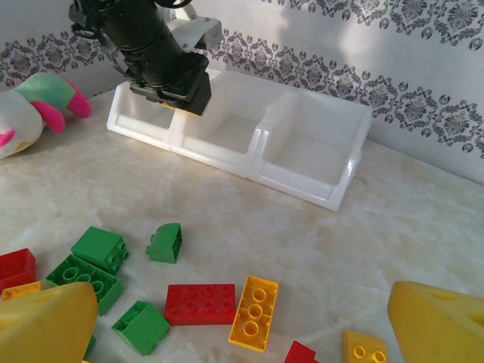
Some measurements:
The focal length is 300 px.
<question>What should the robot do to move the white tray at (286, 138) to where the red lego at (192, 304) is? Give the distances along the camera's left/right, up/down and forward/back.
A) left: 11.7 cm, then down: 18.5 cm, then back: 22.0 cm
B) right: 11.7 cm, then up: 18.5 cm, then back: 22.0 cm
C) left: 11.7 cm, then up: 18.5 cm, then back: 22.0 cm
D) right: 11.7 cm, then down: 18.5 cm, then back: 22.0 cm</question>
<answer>A</answer>
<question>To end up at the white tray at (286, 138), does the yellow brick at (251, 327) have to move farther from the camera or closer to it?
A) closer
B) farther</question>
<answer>B</answer>
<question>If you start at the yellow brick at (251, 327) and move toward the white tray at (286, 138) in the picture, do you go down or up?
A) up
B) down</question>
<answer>A</answer>
